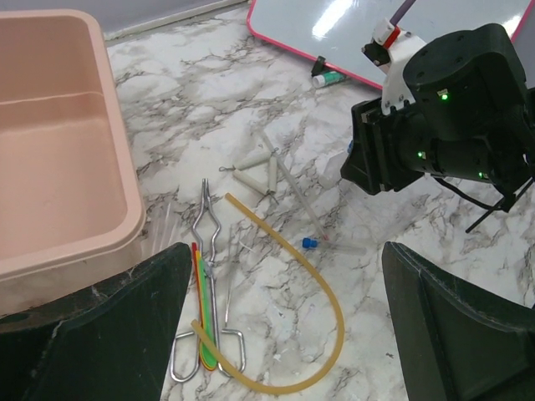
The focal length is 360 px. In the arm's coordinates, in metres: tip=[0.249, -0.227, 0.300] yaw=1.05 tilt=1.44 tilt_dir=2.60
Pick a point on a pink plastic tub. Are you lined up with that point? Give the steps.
Pink plastic tub: at (48, 216)
Spot straight below the gripper: (244, 363)
Error right in the picture ≈ -0.239 m
Error up in the picture ≈ 0.149 m
Picture right, in the arm's axes = (cos(yaw), sin(yaw)) = (cos(1.05), sin(1.05)) = (0.498, 0.867)
Picture up, in the arm's axes = (-sin(yaw), cos(yaw)) = (-0.867, 0.498)
Move = error right · picture right + error up · picture up = -0.239 · (0.498, 0.867) + 0.149 · (-0.867, 0.498) = (-0.248, -0.133) m
New position = tip + move = (0.249, -0.227) + (-0.248, -0.133) = (0.001, -0.360) m
Distance to move = √((-0.248)² + (-0.133)²) = 0.281 m
Lined up (within 0.02 m)? 0.281 ≥ 0.02, so no
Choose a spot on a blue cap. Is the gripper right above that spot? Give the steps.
Blue cap: at (308, 242)
Spot straight below the gripper: (244, 363)
Error right in the picture ≈ 0.069 m
Error up in the picture ≈ 0.143 m
Picture right, in the arm's axes = (cos(yaw), sin(yaw)) = (cos(1.05), sin(1.05)) = (0.498, 0.867)
Picture up, in the arm's axes = (-sin(yaw), cos(yaw)) = (-0.867, 0.498)
Move = error right · picture right + error up · picture up = 0.069 · (0.498, 0.867) + 0.143 · (-0.867, 0.498) = (-0.090, 0.131) m
New position = tip + move = (0.249, -0.227) + (-0.090, 0.131) = (0.159, -0.096) m
Distance to move = √((-0.090)² + 0.131²) = 0.159 m
Lined up (within 0.02 m)? 0.159 ≥ 0.02, so no
